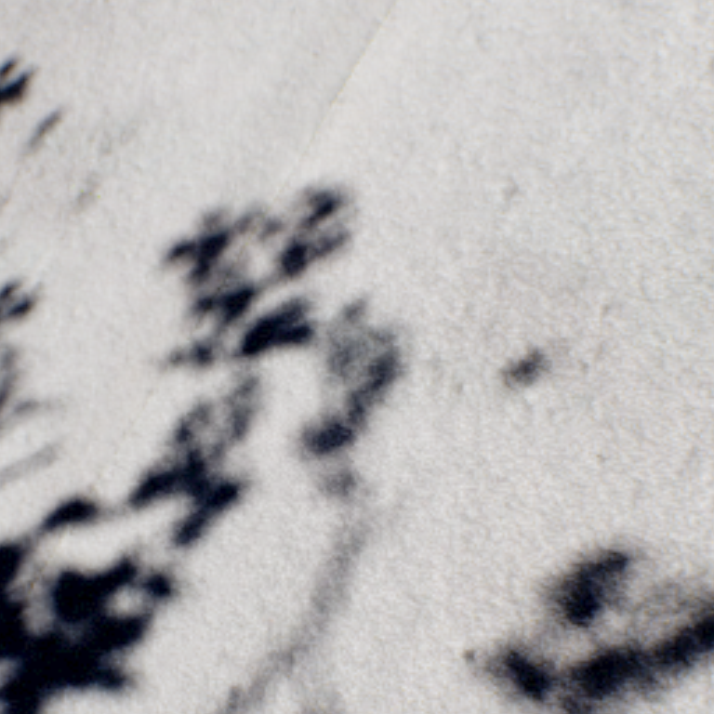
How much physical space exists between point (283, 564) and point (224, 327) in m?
1.16

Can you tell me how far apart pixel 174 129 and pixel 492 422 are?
2399 mm

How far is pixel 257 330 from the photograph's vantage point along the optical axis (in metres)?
3.93

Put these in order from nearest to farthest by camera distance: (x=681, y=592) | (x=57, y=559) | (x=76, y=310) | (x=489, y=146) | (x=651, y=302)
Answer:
1. (x=681, y=592)
2. (x=651, y=302)
3. (x=57, y=559)
4. (x=489, y=146)
5. (x=76, y=310)

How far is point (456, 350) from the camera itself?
3.58 metres

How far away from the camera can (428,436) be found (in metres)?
3.44

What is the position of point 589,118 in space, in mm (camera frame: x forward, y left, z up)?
(3903, -923, 940)

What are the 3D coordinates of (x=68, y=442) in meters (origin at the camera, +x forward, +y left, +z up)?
(3.97, 1.33, -0.40)

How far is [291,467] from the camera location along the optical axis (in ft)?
11.7

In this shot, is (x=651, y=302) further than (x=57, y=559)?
No

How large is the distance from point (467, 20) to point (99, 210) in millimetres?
1983

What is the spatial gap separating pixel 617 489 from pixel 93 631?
6.92ft

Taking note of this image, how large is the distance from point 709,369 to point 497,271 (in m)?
0.89

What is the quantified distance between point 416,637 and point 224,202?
90.4 inches

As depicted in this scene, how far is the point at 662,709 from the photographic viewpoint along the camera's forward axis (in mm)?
2760

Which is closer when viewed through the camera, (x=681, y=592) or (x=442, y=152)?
(x=681, y=592)

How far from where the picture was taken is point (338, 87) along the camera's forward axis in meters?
4.44

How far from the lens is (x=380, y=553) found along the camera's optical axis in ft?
10.7

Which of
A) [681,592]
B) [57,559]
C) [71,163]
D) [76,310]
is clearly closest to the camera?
[681,592]

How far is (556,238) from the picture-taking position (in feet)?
12.1

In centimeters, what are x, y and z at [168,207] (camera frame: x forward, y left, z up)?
(446, 94, 71)

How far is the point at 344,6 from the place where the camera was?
4680 mm

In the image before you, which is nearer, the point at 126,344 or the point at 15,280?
the point at 126,344
